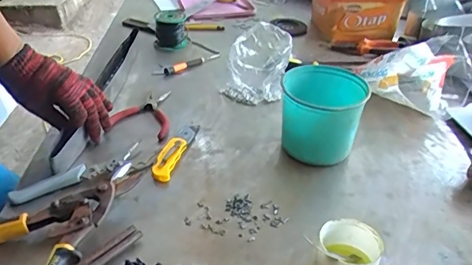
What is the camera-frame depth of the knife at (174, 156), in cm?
67.5
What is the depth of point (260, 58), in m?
0.736
